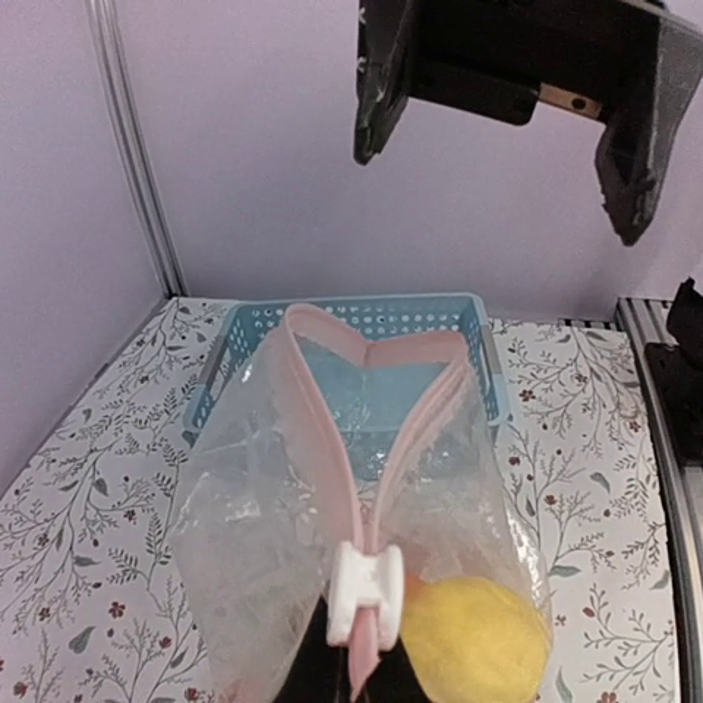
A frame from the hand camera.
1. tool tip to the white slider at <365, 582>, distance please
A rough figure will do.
0.02 m
